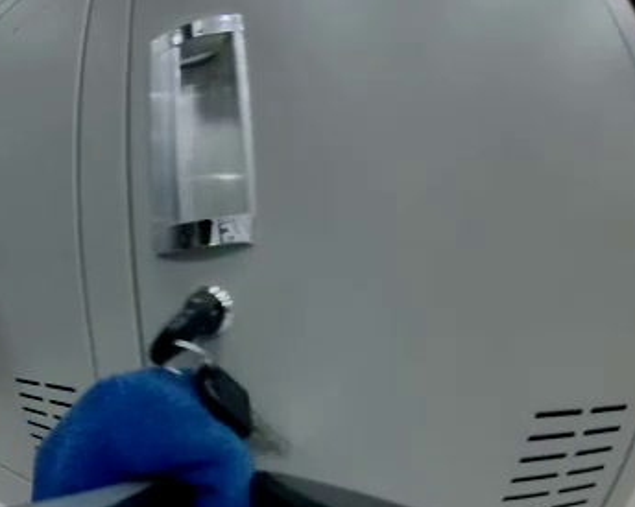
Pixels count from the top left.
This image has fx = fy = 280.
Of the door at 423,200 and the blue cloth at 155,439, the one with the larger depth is the door.
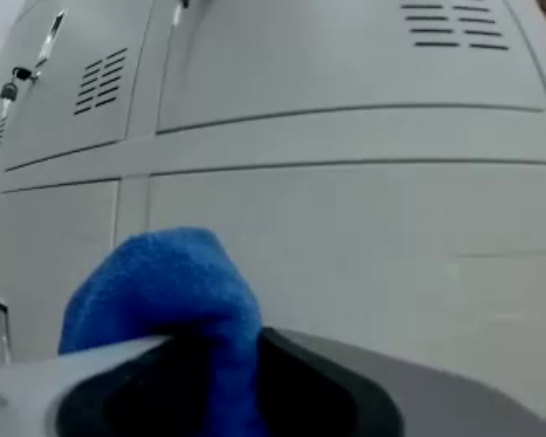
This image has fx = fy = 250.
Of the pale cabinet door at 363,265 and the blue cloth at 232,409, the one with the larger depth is the pale cabinet door.
